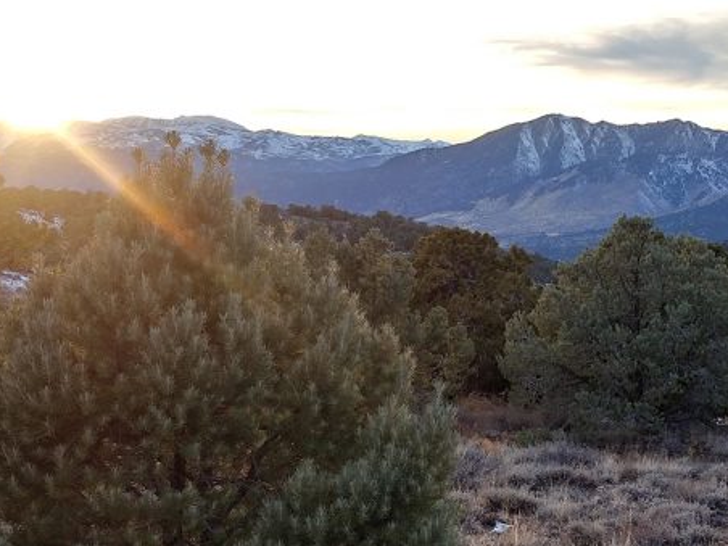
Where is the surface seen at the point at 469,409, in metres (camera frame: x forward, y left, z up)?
(24.84, -3.00, -3.86)

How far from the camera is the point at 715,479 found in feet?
47.7

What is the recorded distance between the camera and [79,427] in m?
5.76

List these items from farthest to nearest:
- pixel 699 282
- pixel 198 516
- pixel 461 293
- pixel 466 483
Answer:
pixel 461 293 > pixel 699 282 > pixel 466 483 > pixel 198 516

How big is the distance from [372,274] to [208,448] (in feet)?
51.5

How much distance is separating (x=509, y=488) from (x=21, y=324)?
29.2 ft

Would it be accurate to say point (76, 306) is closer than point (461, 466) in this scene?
Yes

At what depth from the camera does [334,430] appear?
20.1 feet

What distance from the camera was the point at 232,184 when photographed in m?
6.36

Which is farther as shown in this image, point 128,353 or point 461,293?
point 461,293

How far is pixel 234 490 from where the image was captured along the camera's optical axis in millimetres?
5954

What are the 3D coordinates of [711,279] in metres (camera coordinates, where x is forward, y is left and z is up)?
(20.02, -8.21, -0.14)

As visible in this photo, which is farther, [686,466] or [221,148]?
[686,466]

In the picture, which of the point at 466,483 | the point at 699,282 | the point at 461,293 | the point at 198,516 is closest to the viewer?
the point at 198,516

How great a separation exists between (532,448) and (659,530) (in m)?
6.80

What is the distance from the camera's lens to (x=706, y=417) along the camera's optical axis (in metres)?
19.8

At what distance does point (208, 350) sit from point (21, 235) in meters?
15.7

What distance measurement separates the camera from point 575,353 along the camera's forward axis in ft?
64.9

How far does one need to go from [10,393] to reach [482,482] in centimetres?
946

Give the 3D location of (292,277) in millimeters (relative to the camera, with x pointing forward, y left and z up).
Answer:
(6358, 463, -39)

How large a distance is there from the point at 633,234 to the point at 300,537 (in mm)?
16120

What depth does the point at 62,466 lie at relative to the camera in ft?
18.5

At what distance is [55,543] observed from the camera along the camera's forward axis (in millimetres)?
5795
